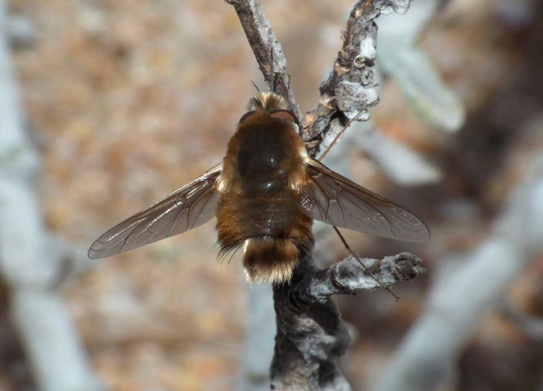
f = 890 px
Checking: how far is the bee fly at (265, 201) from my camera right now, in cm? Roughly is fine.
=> 6 cm
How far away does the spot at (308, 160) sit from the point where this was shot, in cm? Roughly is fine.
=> 6 cm
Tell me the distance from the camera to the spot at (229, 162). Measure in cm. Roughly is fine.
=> 6 cm
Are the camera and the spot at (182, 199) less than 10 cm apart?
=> yes
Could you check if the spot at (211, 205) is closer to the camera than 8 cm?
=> yes
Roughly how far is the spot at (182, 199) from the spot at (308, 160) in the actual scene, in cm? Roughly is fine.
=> 1 cm
